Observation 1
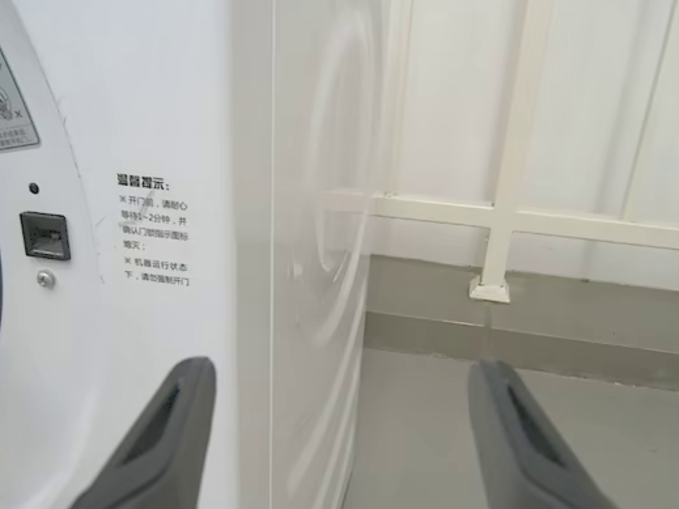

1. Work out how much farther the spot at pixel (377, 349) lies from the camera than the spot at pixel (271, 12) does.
about 798 mm
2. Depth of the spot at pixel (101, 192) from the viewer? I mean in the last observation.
about 250 mm
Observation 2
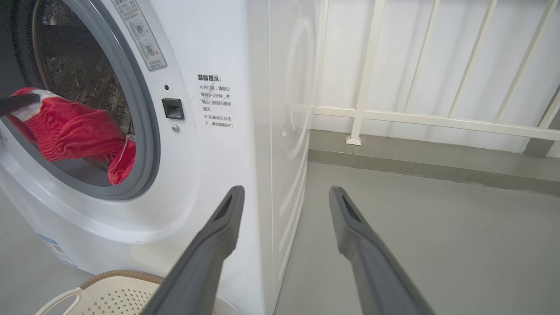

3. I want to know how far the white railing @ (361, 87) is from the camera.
about 898 mm
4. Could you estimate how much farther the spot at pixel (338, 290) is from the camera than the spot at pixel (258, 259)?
about 210 mm
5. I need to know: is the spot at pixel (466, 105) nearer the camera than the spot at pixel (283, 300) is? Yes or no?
no
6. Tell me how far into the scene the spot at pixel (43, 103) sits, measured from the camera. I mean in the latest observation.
about 264 mm
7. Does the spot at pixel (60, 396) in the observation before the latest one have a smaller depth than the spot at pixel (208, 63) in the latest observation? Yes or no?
no
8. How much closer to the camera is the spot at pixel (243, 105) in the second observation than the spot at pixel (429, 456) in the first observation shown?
648 mm
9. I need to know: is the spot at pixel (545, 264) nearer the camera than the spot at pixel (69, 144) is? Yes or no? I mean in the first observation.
no
